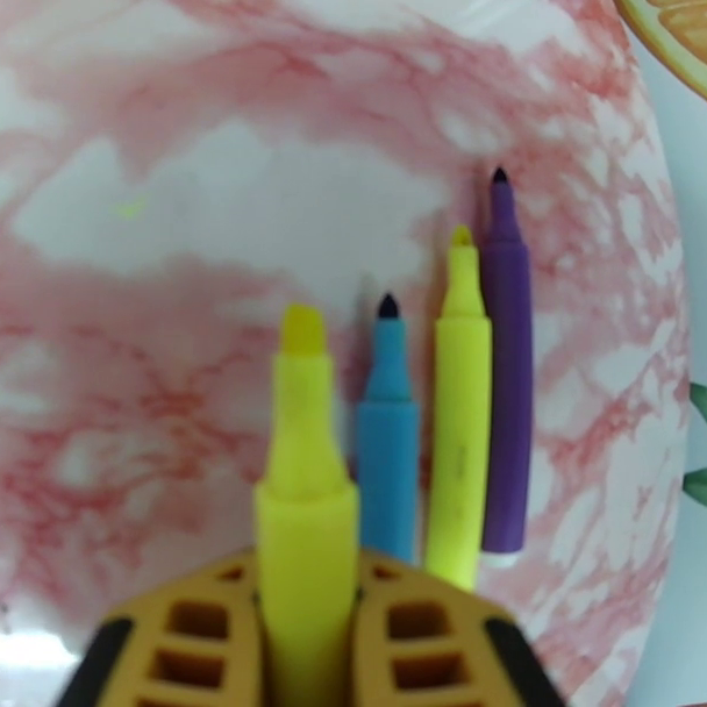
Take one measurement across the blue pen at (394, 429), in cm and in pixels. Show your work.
Real span: about 1.5 cm
Edge pixels: (356, 429), (419, 429)
Apparent span = 419 - 356 = 63 px
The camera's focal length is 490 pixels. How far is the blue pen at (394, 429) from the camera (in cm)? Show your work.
Distance = focal length * real span / apparent span = 490 * 1.5 / 63 = 11.7 cm
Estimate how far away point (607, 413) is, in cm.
17.4
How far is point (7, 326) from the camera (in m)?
0.09
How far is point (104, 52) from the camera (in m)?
0.09
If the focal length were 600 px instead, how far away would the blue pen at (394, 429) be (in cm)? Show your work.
Distance = focal length * real span / apparent span = 600 * 1.5 / 63 = 14.3 cm
